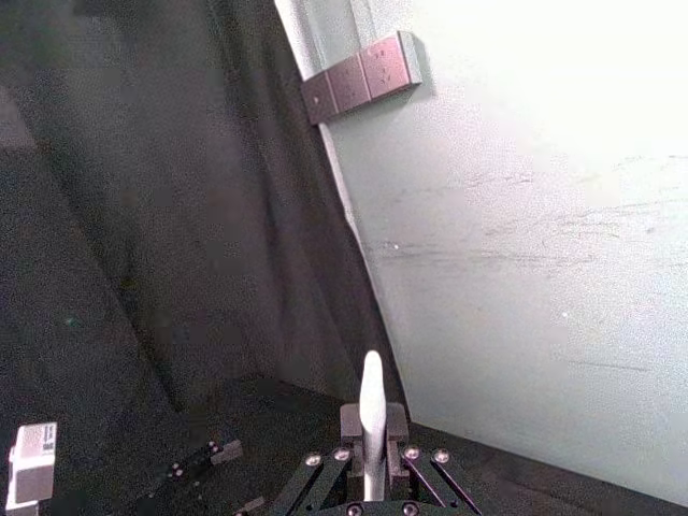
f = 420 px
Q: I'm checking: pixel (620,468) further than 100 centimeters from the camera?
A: No
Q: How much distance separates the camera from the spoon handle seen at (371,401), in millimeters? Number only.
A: 150
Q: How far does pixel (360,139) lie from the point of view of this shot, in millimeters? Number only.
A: 878
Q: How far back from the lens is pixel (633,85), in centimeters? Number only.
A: 54.7
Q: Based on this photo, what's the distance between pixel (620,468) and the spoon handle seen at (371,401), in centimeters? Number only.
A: 84.0
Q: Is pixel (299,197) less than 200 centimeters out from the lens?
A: Yes
